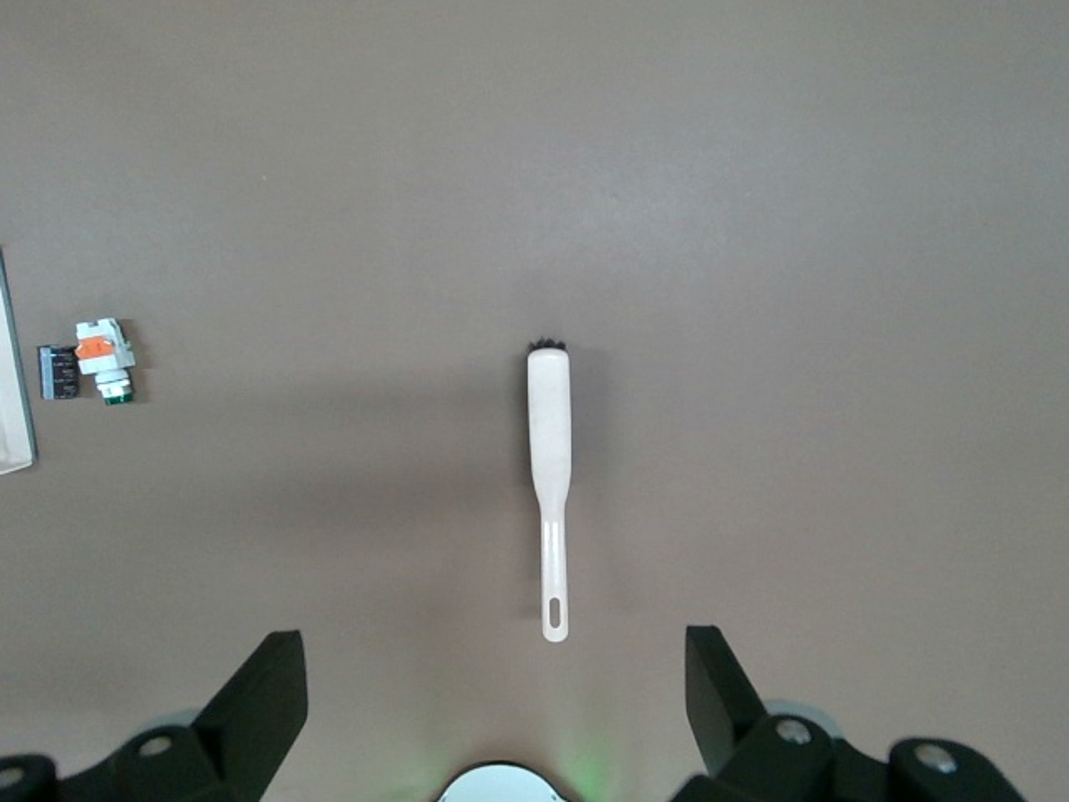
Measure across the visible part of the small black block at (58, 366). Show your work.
True span ≈ 5.3 cm
Edges: (57, 347), (61, 398)
Span in the image = sqrt((61 - 57)^2 + (398 - 347)^2) = 51 px
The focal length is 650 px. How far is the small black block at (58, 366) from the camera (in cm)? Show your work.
Depth = focal length * true span / span in the image = 650 * 5.3 / 51 = 67.5 cm
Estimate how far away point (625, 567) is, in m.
0.69
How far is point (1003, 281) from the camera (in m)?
0.62
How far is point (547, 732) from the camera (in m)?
0.73
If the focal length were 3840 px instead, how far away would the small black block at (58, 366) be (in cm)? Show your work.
Depth = focal length * true span / span in the image = 3840 * 5.3 / 51 = 399.1 cm
